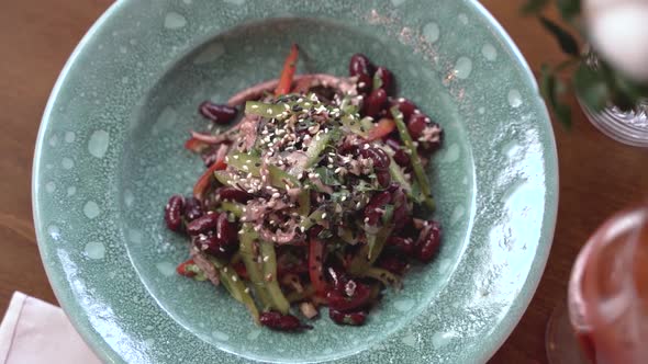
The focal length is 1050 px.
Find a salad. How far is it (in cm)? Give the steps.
Location: (310, 194)
Edge pixels: (224, 286), (402, 98)
Span in pixels = √((402 - 224)² + (286 - 98)²) = 259 px
Actual span ≈ 9.6 cm
Depth = focal length × actual span / span in pixels = 1050 × 9.6 / 259 = 38.9 cm
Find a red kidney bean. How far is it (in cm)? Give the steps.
Location: (282, 321)
Edge pixels: (259, 317), (312, 327)
Span in pixels = √((312 - 259)² + (327 - 317)²) = 54 px
Actual span ≈ 2.0 cm
Depth = focal length × actual span / span in pixels = 1050 × 2.0 / 54 = 38.9 cm
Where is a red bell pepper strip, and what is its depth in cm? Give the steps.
Location: (316, 265)
Edge pixels: (314, 237), (321, 296)
Span in pixels = √((321 - 314)² + (296 - 237)²) = 59 px
Actual span ≈ 2.2 cm
Depth = focal length × actual span / span in pixels = 1050 × 2.2 / 59 = 39.2 cm
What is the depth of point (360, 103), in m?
0.405
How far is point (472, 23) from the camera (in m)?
0.387
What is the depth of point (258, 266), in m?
0.390
